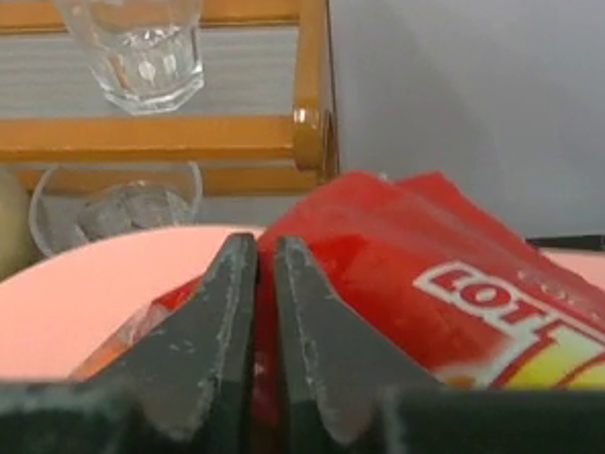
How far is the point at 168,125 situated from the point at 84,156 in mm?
37

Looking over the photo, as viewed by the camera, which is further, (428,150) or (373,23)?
(428,150)

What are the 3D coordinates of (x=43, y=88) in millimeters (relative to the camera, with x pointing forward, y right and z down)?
(364, -120, -64)

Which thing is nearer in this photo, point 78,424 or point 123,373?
point 78,424

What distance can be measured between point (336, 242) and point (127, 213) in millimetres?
304

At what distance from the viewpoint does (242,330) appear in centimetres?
9.8

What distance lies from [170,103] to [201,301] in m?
0.24

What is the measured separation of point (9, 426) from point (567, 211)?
61.5 centimetres

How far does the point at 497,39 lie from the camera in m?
0.47

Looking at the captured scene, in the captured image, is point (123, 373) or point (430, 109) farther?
point (430, 109)

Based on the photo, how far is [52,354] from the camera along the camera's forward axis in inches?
7.62

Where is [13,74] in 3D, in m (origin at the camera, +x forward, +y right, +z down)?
(0.373, -0.139, -0.073)

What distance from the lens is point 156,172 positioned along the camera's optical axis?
1.361 feet

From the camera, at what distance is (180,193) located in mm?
414

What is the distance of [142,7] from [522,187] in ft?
1.20

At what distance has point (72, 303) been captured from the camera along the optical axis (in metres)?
0.20

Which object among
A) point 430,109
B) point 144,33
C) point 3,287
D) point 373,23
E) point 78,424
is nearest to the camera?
point 78,424

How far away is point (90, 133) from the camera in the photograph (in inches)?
13.05

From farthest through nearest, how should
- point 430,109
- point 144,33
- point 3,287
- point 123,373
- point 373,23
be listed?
point 430,109 > point 373,23 > point 144,33 > point 3,287 > point 123,373

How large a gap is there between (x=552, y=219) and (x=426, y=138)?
0.14 meters

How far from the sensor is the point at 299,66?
325 millimetres

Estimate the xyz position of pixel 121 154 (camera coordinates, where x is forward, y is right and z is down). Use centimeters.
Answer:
(32.6, -7.5, -3.0)

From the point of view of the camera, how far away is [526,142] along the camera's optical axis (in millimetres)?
545
